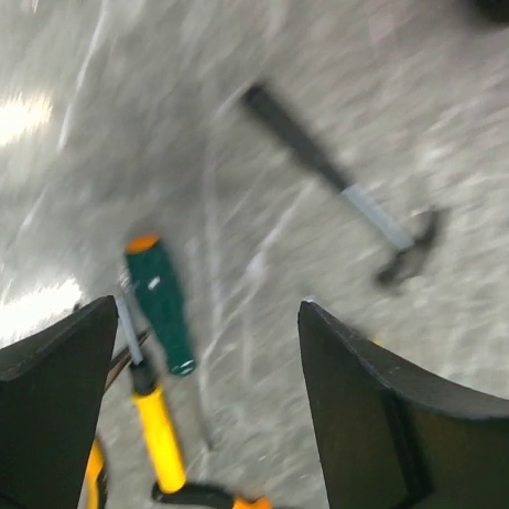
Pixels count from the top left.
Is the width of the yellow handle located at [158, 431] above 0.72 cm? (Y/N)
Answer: Y
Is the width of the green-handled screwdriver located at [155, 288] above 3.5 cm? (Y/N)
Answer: N
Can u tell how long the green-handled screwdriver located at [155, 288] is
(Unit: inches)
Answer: 3.4 in
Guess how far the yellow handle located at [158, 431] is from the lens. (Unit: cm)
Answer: 26.3 cm
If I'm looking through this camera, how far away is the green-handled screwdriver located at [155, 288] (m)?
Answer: 0.232 m
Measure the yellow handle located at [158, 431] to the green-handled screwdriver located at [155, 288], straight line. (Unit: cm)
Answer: 9.5 cm
